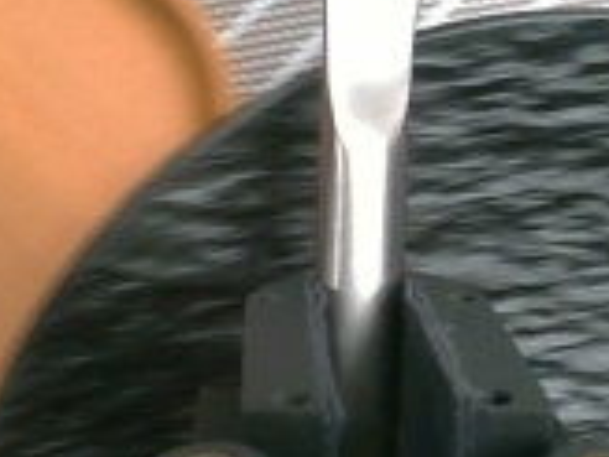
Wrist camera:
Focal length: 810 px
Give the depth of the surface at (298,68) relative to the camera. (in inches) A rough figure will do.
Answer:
6 in from the camera.
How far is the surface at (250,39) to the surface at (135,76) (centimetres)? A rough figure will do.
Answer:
Looks like 2 cm.
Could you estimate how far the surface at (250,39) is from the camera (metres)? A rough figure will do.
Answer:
Somewhere near 0.16 m.
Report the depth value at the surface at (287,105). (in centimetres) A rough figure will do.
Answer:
Somewhere near 13 cm.
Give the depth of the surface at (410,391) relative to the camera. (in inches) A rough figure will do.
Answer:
4 in or so.
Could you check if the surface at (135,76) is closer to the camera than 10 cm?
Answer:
No.
